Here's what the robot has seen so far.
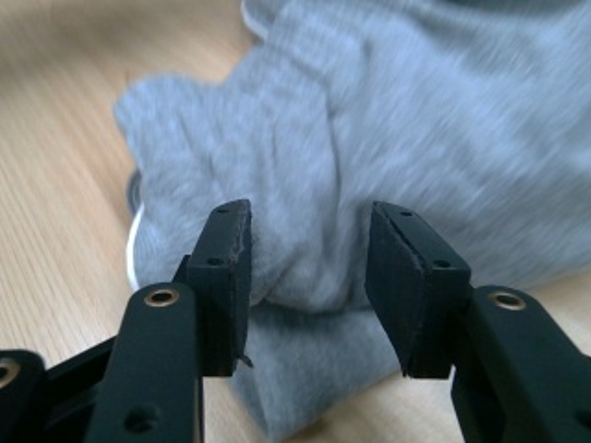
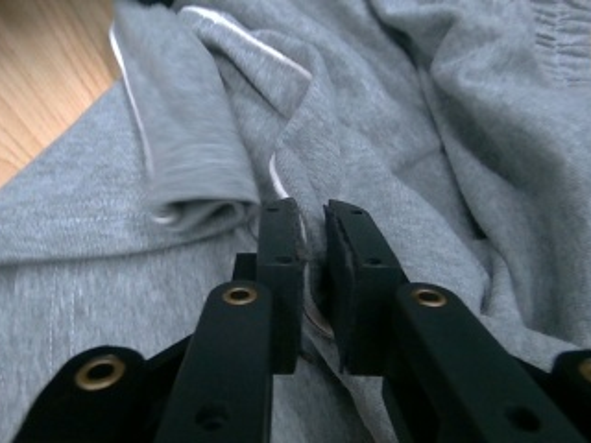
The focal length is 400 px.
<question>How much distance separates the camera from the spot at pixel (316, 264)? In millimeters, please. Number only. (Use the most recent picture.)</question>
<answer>110</answer>
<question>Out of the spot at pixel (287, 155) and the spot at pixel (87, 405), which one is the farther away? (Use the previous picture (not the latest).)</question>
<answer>spot at pixel (287, 155)</answer>
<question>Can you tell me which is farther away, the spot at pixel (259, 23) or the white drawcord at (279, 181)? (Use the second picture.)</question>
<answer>spot at pixel (259, 23)</answer>
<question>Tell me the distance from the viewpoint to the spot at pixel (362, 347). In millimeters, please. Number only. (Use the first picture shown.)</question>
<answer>103</answer>
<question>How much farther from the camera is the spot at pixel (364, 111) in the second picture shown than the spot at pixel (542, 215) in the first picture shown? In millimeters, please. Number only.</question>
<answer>40</answer>
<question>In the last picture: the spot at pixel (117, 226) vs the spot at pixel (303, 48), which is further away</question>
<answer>spot at pixel (303, 48)</answer>
